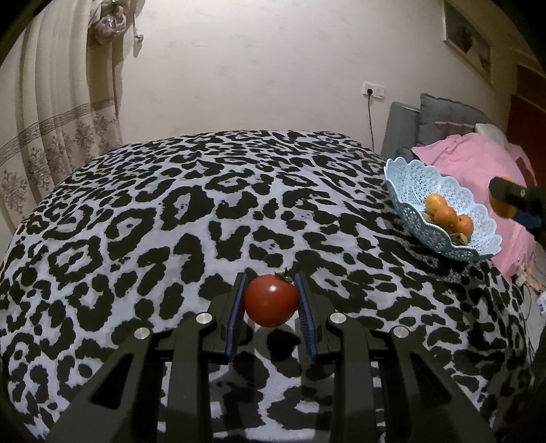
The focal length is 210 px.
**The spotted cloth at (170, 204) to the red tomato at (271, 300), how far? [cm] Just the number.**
19.6

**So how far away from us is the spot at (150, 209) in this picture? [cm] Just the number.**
23.0

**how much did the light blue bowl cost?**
can't tell from the photo

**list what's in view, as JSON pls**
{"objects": ["table with black and white spotted cover", "round red-orange item", "light blue bowl", "round orange items", "curtain", "wall outlet", "black cable", "grey couch", "pink fabric", "picture frame", "gripper fingers"]}

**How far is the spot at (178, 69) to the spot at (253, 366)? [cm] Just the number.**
123.2

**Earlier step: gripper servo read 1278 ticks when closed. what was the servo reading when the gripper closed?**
1278 ticks

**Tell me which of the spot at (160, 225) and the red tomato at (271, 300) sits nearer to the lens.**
red tomato at (271, 300)

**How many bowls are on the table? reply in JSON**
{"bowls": 1}

